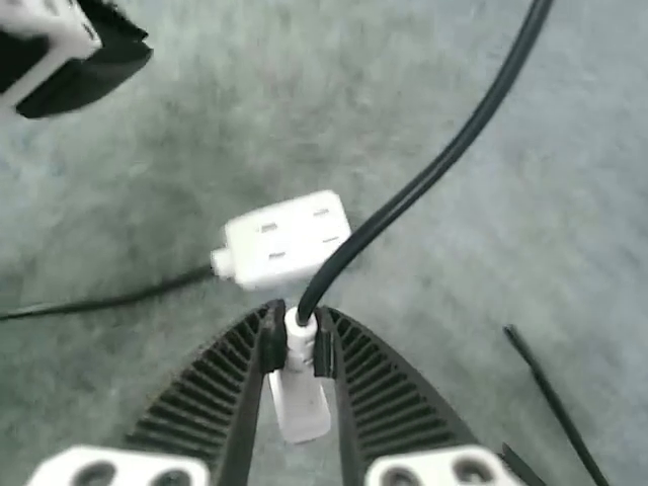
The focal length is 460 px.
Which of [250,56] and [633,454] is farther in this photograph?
[250,56]

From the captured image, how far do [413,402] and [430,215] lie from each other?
0.14 metres

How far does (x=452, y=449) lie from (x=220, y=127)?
19.4 cm

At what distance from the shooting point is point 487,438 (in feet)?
0.62

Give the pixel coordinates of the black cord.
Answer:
[436,163]

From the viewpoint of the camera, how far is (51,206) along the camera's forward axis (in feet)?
0.66

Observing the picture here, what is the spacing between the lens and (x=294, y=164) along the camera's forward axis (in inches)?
9.12

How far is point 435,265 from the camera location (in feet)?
0.70

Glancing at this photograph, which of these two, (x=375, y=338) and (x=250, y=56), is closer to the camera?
(x=375, y=338)

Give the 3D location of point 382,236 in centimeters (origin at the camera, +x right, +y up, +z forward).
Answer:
(3.0, 0.1, 22.0)

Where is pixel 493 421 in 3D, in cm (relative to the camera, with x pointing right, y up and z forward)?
(7.3, -7.7, 19.3)

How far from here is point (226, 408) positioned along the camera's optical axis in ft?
0.29

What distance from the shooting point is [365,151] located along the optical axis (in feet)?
0.79

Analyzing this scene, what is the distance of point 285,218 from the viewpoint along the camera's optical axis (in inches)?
7.69

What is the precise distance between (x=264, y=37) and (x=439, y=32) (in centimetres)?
10.4

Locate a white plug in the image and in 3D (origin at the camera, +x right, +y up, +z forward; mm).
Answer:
(300, 404), at (-6, -51, 140)

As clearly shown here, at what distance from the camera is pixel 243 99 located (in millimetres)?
243

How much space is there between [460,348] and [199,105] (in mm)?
173

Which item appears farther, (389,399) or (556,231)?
(556,231)

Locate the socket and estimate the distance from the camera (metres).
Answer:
(287, 240), 0.192 metres

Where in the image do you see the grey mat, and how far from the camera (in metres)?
(548,304), 0.213 metres
